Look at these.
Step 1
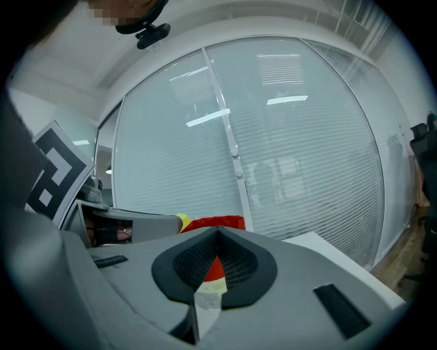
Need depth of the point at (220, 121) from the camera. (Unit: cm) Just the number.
50.3
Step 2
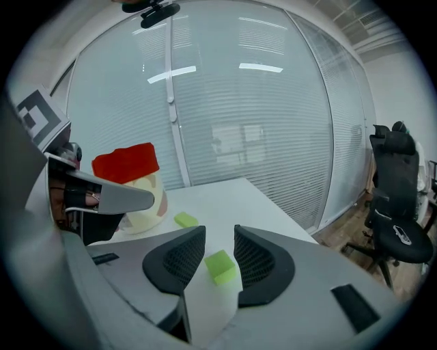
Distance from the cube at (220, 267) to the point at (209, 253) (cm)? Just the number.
5.7
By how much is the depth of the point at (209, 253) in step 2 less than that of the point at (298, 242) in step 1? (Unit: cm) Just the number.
14.8
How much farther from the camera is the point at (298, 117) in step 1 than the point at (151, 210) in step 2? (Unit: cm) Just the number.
19.0
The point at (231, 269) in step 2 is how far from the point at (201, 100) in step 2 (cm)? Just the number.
57.2
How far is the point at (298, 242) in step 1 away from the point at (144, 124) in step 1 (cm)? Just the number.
114.8
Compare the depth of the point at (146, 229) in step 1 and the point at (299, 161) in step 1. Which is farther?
point at (299, 161) in step 1
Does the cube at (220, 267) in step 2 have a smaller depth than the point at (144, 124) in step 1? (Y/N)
Y
